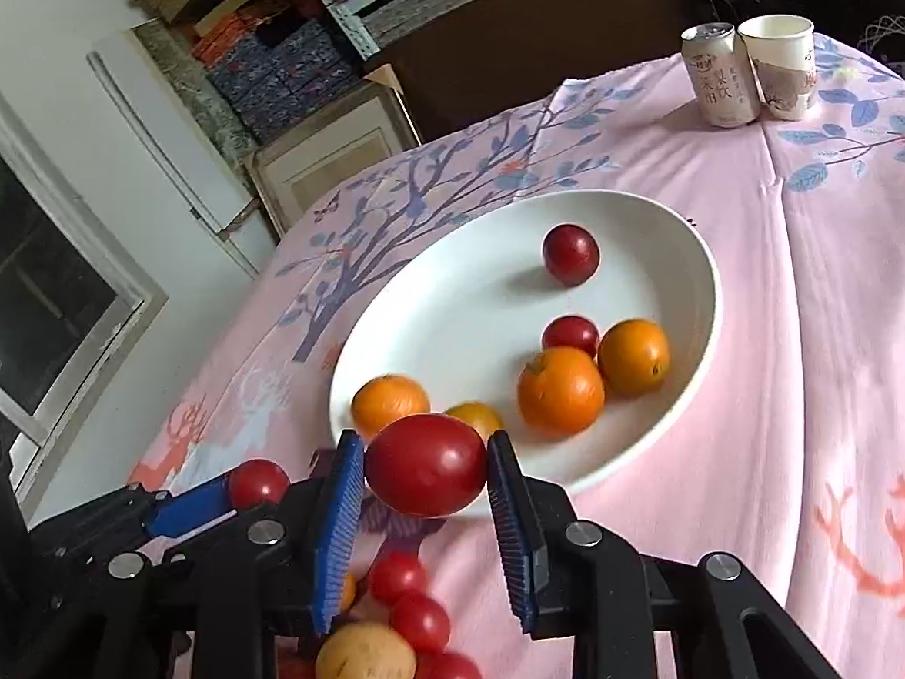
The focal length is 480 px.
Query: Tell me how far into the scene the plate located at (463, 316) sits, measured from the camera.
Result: 355 millimetres
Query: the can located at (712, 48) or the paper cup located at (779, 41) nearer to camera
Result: the paper cup
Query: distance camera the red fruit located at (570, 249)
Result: 294 millimetres
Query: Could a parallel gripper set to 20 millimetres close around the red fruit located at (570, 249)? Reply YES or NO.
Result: NO
